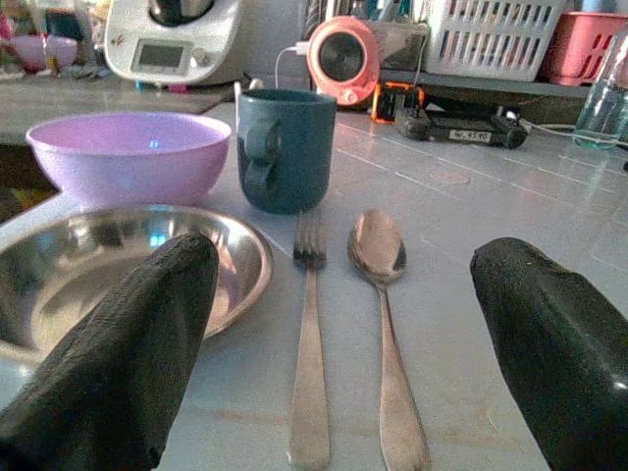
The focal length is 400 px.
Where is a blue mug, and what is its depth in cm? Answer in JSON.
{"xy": [285, 125], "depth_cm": 27.8}
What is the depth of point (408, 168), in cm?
47.9
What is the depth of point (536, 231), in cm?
35.0
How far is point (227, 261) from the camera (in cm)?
23.8
